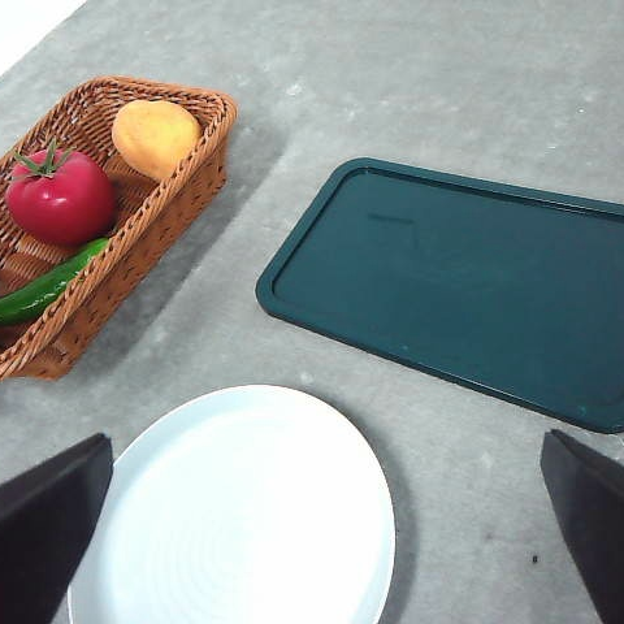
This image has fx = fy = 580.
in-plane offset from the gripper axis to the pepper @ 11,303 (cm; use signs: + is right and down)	[-23.5, 8.2]
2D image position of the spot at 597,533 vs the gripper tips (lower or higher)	lower
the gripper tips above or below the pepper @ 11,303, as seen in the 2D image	below
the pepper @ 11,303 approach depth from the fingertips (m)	0.308
